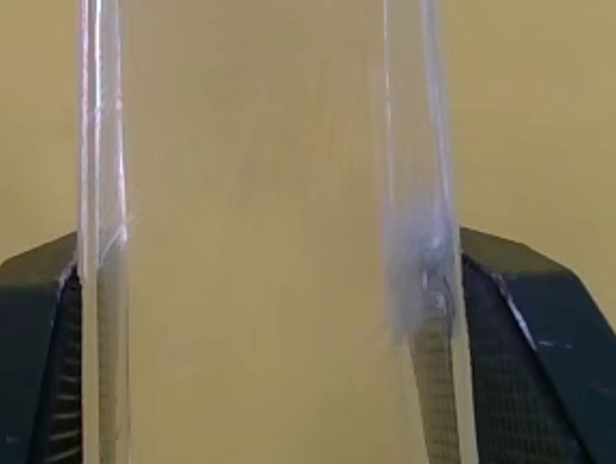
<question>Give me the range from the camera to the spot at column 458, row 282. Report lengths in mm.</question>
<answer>88 millimeters</answer>
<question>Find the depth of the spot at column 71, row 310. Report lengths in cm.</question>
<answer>7.7 centimeters</answer>
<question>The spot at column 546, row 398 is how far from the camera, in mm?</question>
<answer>69 millimeters</answer>
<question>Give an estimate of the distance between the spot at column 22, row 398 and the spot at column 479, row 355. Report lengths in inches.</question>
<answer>1.7 inches</answer>
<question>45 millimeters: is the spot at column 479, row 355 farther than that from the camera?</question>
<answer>Yes</answer>
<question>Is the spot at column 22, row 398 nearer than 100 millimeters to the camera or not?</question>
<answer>Yes</answer>
